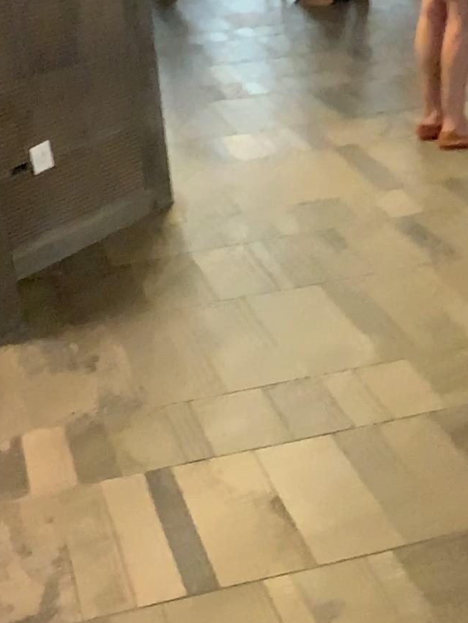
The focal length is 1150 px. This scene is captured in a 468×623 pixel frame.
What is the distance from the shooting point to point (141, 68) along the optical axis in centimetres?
422

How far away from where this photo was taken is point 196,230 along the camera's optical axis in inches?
163

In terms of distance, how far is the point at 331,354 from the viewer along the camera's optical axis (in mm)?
3181

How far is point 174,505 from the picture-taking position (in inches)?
99.7

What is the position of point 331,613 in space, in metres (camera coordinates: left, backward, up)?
(-0.18, -2.14, -0.57)

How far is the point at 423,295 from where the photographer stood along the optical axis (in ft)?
11.4

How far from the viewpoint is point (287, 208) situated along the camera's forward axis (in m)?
4.26

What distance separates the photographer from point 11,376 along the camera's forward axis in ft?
10.6

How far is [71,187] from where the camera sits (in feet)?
13.3

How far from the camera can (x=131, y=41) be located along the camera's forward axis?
13.6ft
